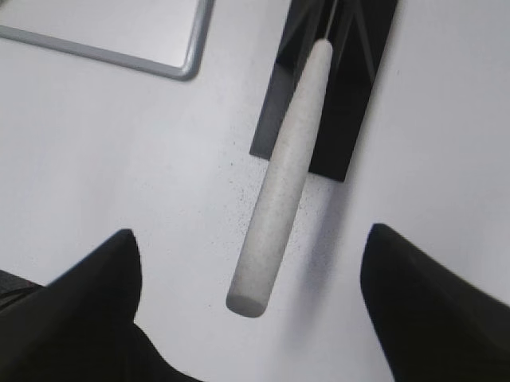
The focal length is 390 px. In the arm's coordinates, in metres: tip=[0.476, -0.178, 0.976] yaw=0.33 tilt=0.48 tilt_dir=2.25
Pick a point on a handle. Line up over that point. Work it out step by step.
Handle: at (283, 183)
Where the gripper would land: (270, 237)
Gap right in the image ~ 0.006 m
Gap up in the image ~ 0.022 m
Image right, in the arm's axes = (cos(yaw), sin(yaw)) = (cos(0.33), sin(0.33)) = (0.946, 0.324)
Image up, in the arm's axes = (-sin(yaw), cos(yaw)) = (-0.324, 0.946)
Move = gap right * image right + gap up * image up = 0.006 * (0.946, 0.324) + 0.022 * (-0.324, 0.946) = (-0.001, 0.023) m
New position = tip + move = (0.476, -0.178) + (-0.001, 0.023) = (0.475, -0.155) m
Distance to move = sqrt((-0.001)**2 + 0.023**2) = 0.023 m
Lined up before moving (within 0.02 m)? 0.023 >= 0.02, so no
